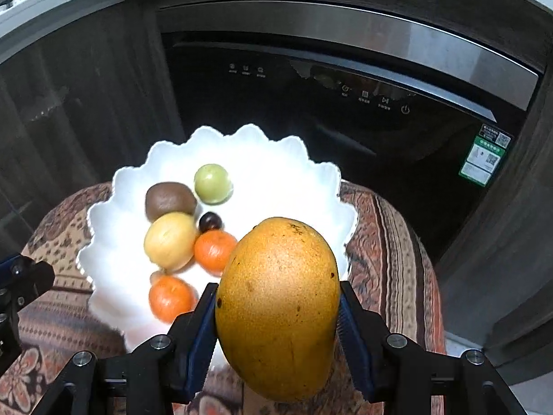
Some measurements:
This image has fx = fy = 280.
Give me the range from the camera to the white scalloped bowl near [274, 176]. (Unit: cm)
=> 33.6
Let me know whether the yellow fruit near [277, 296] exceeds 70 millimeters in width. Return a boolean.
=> False
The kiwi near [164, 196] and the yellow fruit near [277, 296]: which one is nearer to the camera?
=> yellow fruit
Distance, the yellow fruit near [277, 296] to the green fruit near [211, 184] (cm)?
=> 25.3
